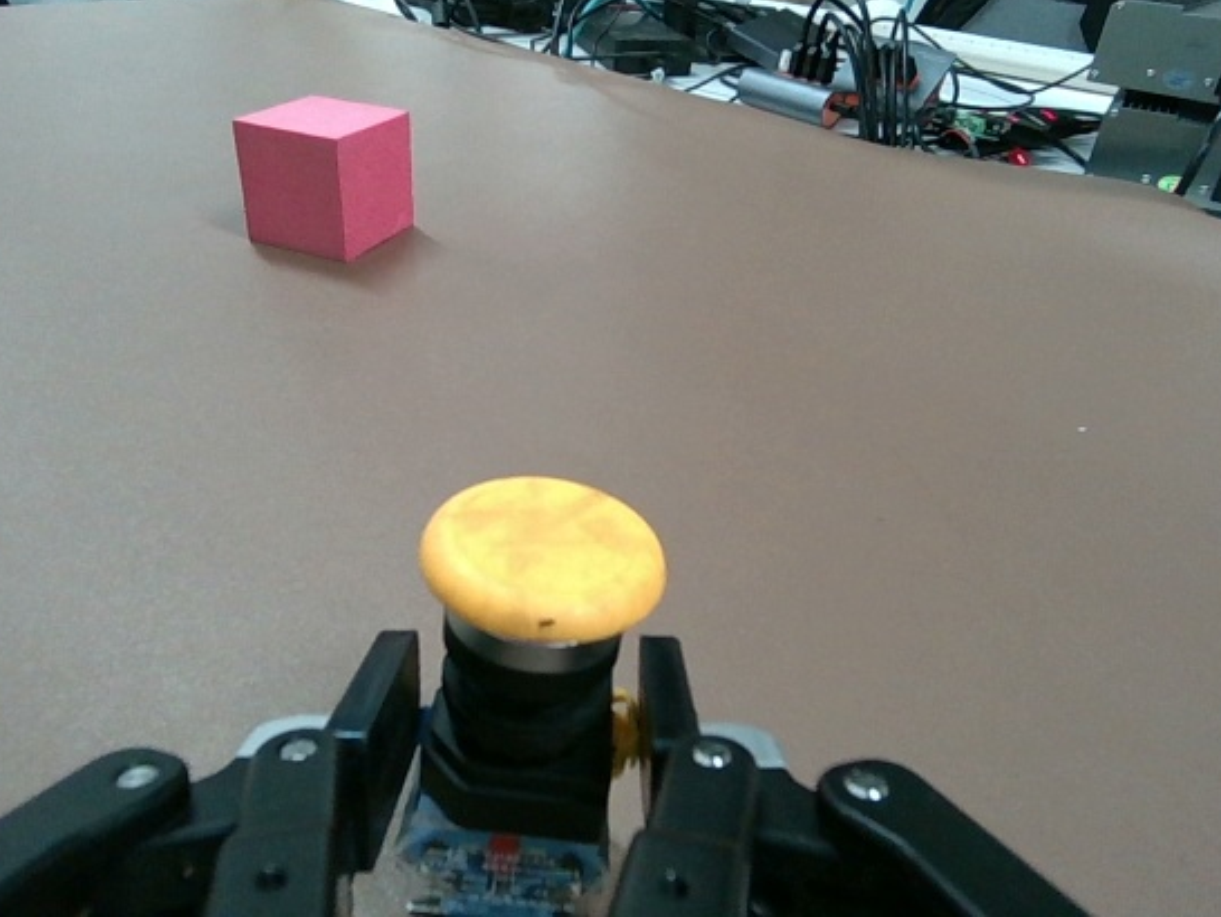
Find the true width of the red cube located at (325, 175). 8cm
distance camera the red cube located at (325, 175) 39cm
